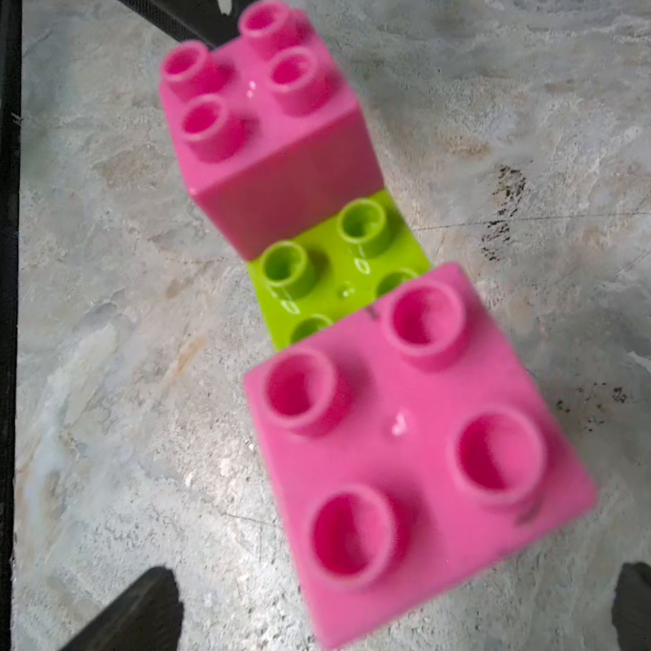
Determine the physical width of the pink brick located at (273,147). No need to be exact. Reply in plain English.
=> Just about 3 centimetres.
From this vantage point, how far off is the pink brick located at (273,147)? No need to be exact. Reply in plain English.
=> 8 centimetres, roughly.
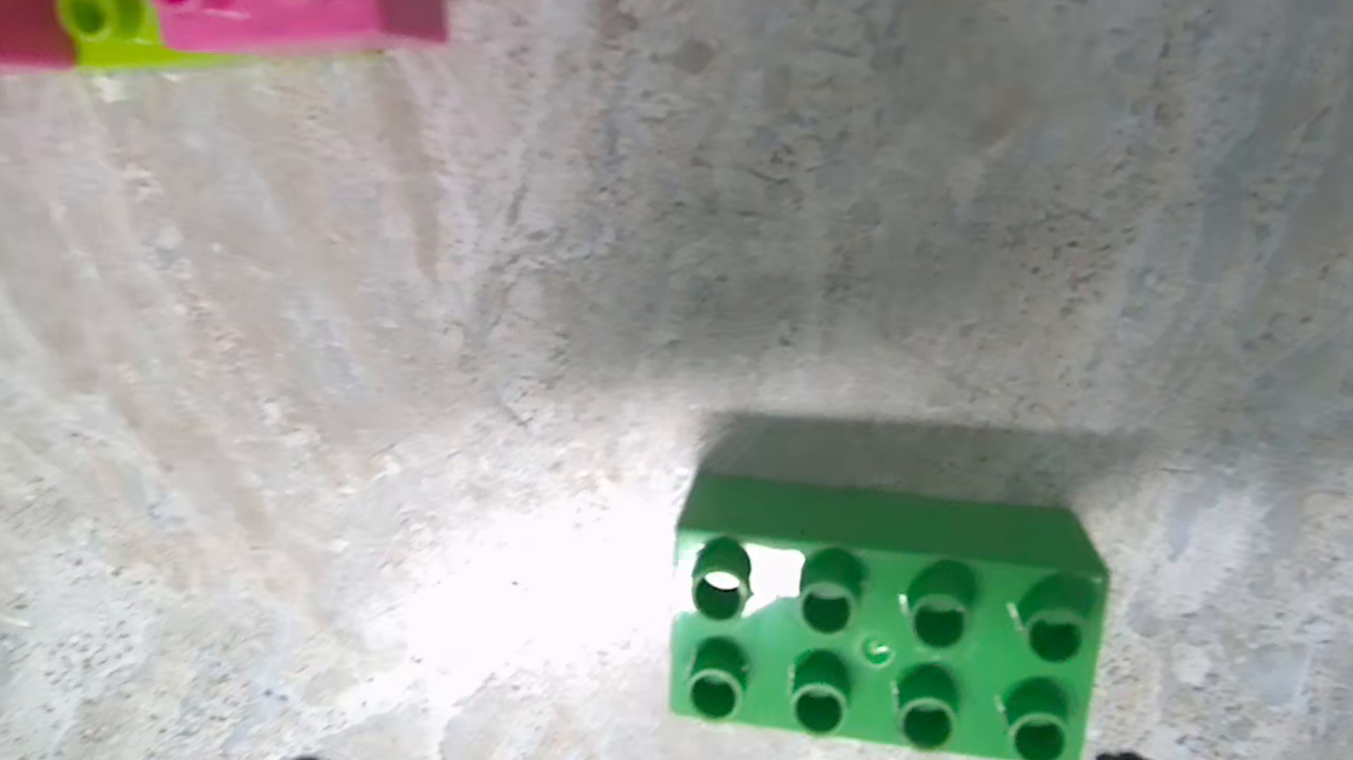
From this vantage point, how far off is the green brick located at (901,622)? No need to be exact. Reply in plain English.
=> 12 centimetres, roughly.
